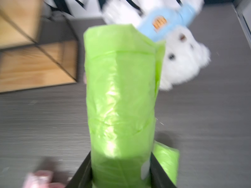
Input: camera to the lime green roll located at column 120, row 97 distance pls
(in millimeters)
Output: approx. 58 mm
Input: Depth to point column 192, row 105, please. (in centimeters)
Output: approx. 28.0 cm
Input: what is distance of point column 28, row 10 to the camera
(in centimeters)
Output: approx. 19.6 cm
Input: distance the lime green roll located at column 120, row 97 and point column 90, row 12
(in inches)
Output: approx. 20.3 in
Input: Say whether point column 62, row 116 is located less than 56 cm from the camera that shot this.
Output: yep
